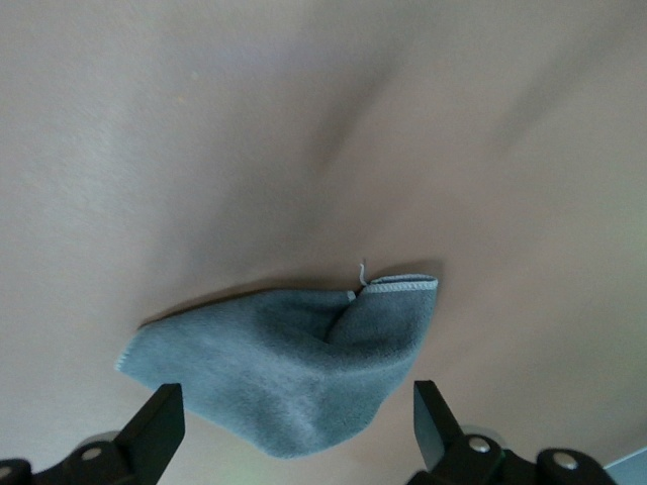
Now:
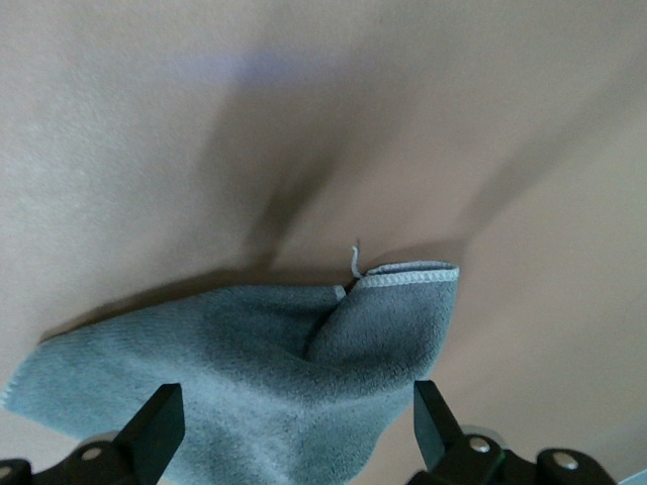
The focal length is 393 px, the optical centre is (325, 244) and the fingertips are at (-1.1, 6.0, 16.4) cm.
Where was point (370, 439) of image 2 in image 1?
[372, 404]
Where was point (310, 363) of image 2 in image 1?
[329, 344]
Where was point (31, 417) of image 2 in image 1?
[136, 377]
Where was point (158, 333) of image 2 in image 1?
[225, 321]
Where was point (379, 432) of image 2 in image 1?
[380, 401]
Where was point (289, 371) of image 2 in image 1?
[314, 349]
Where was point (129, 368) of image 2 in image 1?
[205, 345]
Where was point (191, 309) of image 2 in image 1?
[247, 305]
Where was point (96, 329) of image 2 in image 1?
[182, 318]
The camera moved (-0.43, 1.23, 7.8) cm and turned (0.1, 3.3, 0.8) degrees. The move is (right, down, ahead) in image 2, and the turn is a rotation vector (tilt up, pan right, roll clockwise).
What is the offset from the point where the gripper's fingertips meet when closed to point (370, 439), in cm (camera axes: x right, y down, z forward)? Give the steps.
In image 1: (372, 404)
Lens distortion: small
Corrected for the turn = (372, 404) rotated by (-0.1, -3.3, -0.8) degrees = (351, 403)
Shift in y = 403 - 439 = -36 px
Pixels from centre = 403 - 244 = 159 px
Depth = (focal length * move down - pixels from centre * move ahead) / shift = (393 * 1.23 - 159 * 7.8) / (-36) = (483.39 - 1240.2) / (-36) = -756.81 / (-36) = 21.0 cm
Right of the camera = (x - centre x) * depth / focal length = (370 - 325) * 21.0 / 393 = 2.4 cm
Down from the camera = (y - centre y) * depth / focal length = (439 - 244) * 21.0 / 393 = 10.4 cm
From the fingertips = (right, down, depth) - fingertips = (2.4, 10.4, 21.0) - (-1.1, 6.0, 16.4) = (3.5, 4.4, 4.6) cm
Would closing now pinch that exact spot? no
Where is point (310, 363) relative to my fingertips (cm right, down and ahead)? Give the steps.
In image 1: (329, 344)
Lens distortion: small
Corrected for the turn = (329, 344) rotated by (-0.1, -3.3, -0.8) degrees = (308, 345)
Shift in y = 345 - 363 = -18 px
Pixels from centre = 345 - 244 = 101 px
Depth = (focal length * move down - pixels from centre * move ahead) / shift = (393 * 1.23 - 101 * 7.8) / (-18) = (483.39 - 787.8) / (-18) = -304.41 / (-18) = 16.9 cm
Right of the camera = (x - centre x) * depth / focal length = (310 - 325) * 16.9 / 393 = -0.6 cm
Down from the camera = (y - centre y) * depth / focal length = (363 - 244) * 16.9 / 393 = 5.1 cm
From the fingertips = (right, down, depth) - fingertips = (-0.6, 5.1, 16.9) - (-1.1, 6.0, 16.4) = (0.5, -0.9, 0.5) cm
Would closing now pinch that exact spot? maybe
